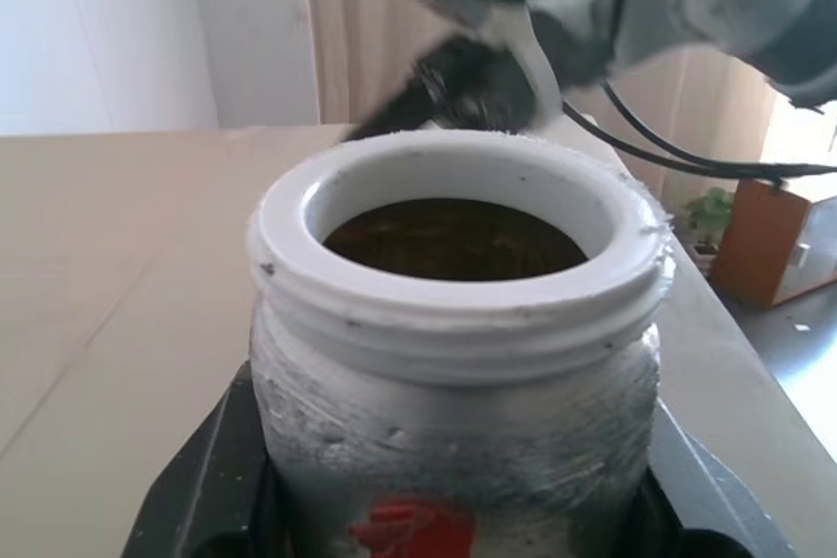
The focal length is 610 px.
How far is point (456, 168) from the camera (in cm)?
6.9
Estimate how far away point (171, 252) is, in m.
0.479
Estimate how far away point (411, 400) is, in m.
0.054
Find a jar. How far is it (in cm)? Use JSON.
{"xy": [459, 426], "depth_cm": 5.4}
